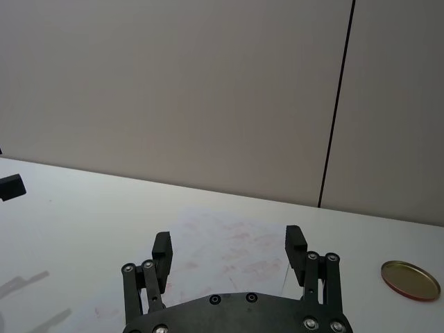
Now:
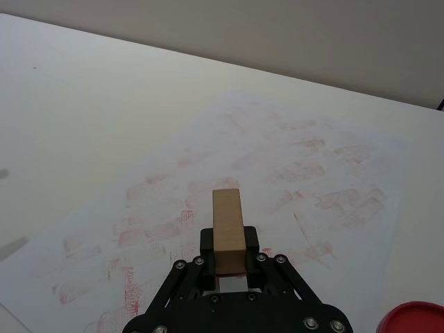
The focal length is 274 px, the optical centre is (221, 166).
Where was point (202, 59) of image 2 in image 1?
[169, 186]
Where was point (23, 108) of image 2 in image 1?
[49, 230]
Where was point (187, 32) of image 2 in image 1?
[159, 169]
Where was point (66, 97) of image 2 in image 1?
[79, 220]
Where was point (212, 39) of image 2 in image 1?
[176, 173]
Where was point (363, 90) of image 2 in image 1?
[274, 199]
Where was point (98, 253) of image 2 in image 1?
[117, 312]
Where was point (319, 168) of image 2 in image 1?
[245, 250]
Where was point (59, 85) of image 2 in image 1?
[71, 212]
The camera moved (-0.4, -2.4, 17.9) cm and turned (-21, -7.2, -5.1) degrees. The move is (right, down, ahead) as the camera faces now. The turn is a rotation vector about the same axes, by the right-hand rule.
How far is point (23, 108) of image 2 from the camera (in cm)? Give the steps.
In image 1: (49, 230)
Lens distortion: small
Without the rotation = (49, 230) rotated by (21, 7.2, 5.1) degrees = (95, 114)
Disparity in x = 95 − 23 = 72 px
Pixels from centre = 95 − 221 = -126 px
Depth = (focal length × move right − pixels from centre × move ahead) / disparity = (274 × (-0.4) − (-126) × 17.9) / 72 = (-109.6 − (-2255.4)) / 72 = 2145.8 / 72 = 29.8 cm
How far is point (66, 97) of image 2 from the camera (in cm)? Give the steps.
In image 1: (79, 220)
Lens distortion: small
Without the rotation = (79, 220) rotated by (21, 7.2, 5.1) degrees = (120, 107)
Disparity in x = 120 − 66 = 54 px
Pixels from centre = 120 − 221 = -101 px
Depth = (focal length × move right − pixels from centre × move ahead) / disparity = (274 × (-0.4) − (-101) × 17.9) / 54 = (-109.6 − (-1807.9)) / 54 = 1698.3 / 54 = 31.4 cm
